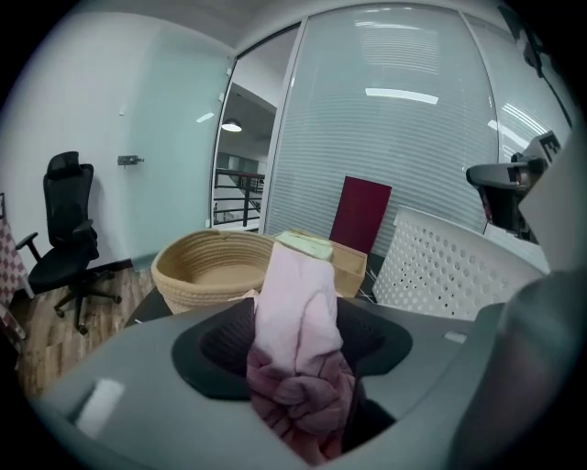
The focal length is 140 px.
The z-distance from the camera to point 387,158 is 47.7 centimeters.
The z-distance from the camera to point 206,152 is 122.5 centimeters.
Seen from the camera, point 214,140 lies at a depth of 122.5 centimeters.
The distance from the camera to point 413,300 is 16.9 centimeters.
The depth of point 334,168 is 61.8 centimeters.
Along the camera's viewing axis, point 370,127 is 48.1 centimeters out.
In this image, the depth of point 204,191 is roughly 137.8 centimeters.
